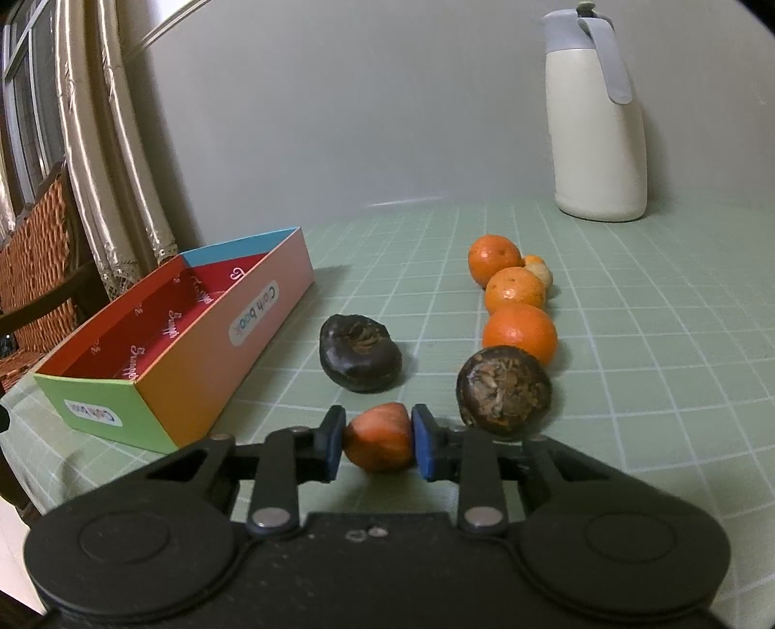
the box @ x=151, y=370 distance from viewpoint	16 cm
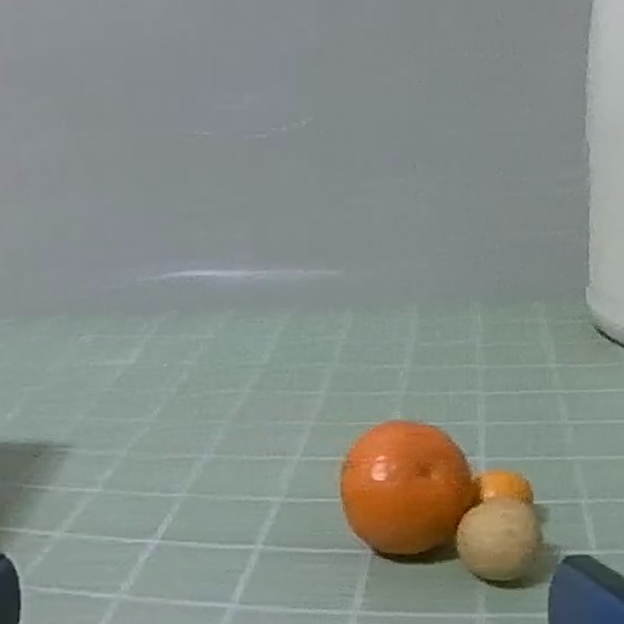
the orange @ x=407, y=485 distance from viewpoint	26 cm
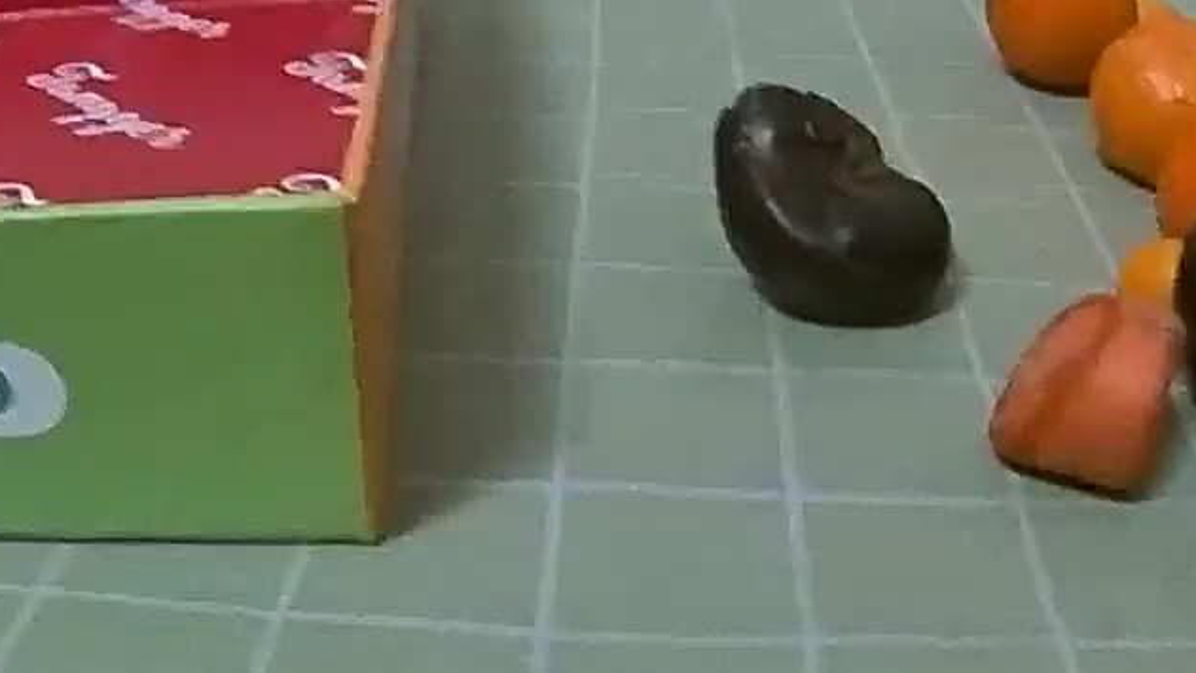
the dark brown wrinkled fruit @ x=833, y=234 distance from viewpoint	25 cm
